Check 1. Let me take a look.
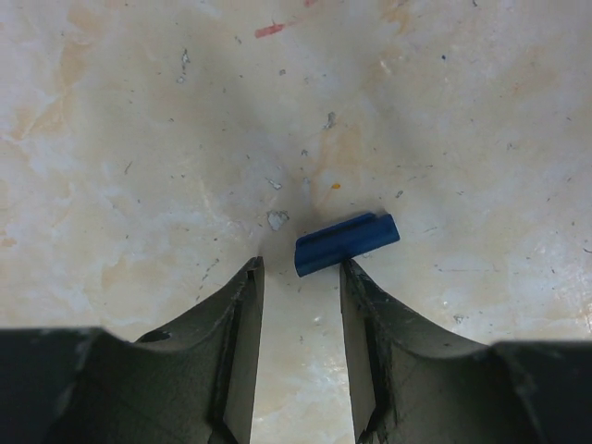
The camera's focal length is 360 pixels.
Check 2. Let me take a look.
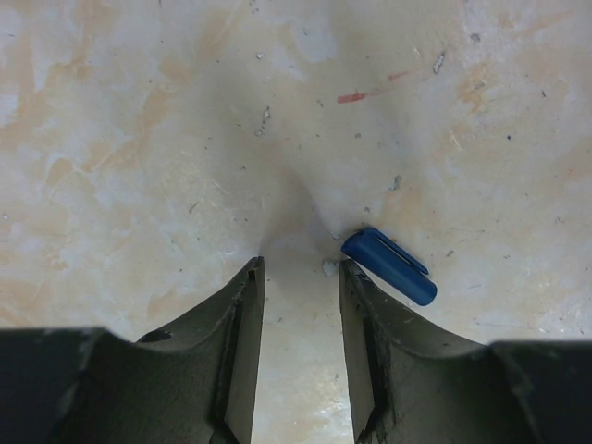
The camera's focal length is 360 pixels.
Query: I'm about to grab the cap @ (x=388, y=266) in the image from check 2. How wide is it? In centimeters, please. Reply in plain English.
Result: Looks like 1.4 centimetres.
